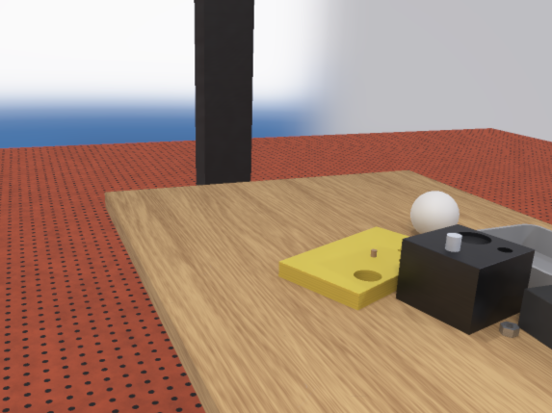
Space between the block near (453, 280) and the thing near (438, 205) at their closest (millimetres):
118
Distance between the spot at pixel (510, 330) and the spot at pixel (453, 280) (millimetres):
71
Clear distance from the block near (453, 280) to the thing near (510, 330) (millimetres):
11
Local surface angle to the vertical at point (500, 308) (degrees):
0
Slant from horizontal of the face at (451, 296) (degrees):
90
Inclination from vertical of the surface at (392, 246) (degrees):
90
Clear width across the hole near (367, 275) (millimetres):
31
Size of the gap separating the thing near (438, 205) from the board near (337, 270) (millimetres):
40
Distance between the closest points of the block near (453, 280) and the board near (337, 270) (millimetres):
11
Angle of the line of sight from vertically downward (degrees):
73
